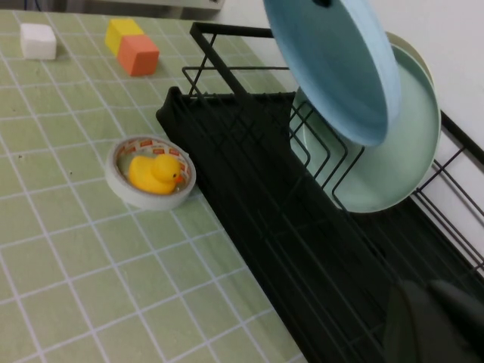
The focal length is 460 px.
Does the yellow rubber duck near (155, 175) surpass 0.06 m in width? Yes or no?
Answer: no
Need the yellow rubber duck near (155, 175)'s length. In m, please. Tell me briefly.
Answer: Tip to tip, the yellow rubber duck near (155, 175) measures about 0.052 m.
